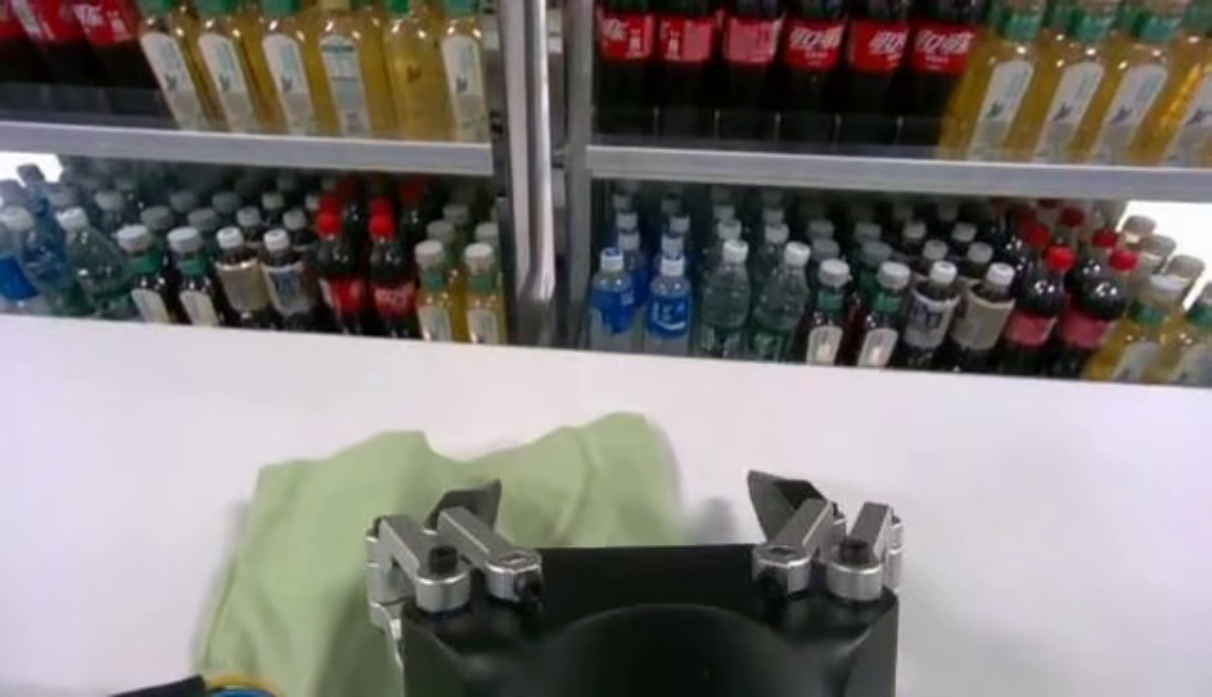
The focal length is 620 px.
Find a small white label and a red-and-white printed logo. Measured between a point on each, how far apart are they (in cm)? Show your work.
Small white label: pixel (338, 50), depth ≈ 73.1 cm
Red-and-white printed logo: pixel (940, 40), depth ≈ 68.1 cm
Gap in the image plane ≈ 68.9 cm
Depth gap = 73.1 - 68.1 = 5.0 cm
Total distance = √(gap in the image plane² + depth gap²) = √(68.9² + 5.0²) = 69.1 cm
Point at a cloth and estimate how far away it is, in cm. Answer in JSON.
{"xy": [588, 480], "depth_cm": 22.7}
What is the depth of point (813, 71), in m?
0.711
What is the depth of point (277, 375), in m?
0.272
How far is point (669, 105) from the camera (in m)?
0.754
